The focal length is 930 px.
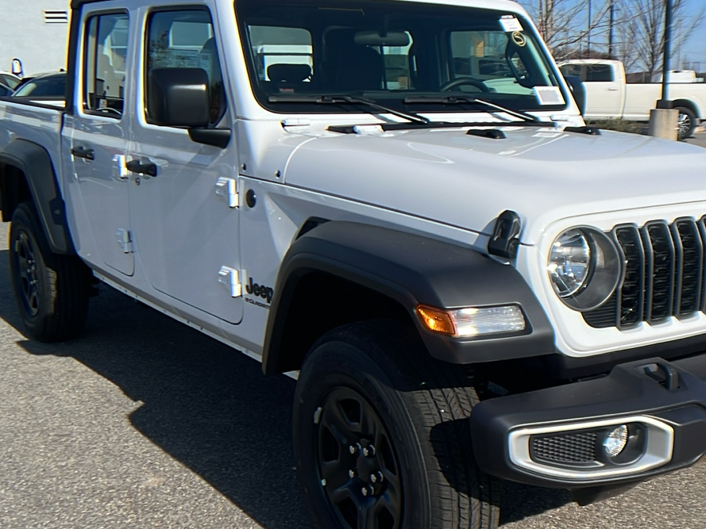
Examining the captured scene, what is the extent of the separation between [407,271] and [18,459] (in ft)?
8.03

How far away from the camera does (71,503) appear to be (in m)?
3.71

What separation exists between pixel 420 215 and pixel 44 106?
3662mm

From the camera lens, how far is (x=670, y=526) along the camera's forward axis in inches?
129

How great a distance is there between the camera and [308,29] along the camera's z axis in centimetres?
392

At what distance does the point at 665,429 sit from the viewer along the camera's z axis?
2346 mm

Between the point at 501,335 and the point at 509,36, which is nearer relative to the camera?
the point at 501,335

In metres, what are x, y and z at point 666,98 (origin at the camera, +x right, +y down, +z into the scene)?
(6.69, -3.56, 19.32)

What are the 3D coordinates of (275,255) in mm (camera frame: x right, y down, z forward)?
(-272, -30, 3363)

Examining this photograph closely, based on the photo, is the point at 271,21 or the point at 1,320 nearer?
the point at 271,21

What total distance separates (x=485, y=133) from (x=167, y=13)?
5.35 ft

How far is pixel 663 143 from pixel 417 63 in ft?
3.85

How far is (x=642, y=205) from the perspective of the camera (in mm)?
2610

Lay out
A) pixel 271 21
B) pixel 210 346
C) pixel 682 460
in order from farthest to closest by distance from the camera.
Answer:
1. pixel 210 346
2. pixel 271 21
3. pixel 682 460

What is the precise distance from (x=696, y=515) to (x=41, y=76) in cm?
1140

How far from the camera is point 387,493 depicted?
2.82 m

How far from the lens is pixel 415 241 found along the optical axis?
270cm

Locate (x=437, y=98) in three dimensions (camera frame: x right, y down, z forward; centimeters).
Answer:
(37, -71, 398)

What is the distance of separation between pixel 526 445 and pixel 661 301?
2.20 feet

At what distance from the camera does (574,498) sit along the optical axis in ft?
8.71

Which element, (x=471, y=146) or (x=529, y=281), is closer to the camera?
(x=529, y=281)

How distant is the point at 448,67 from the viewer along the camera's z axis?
419 cm

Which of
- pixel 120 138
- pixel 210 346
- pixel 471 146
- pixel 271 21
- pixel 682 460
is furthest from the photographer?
pixel 210 346
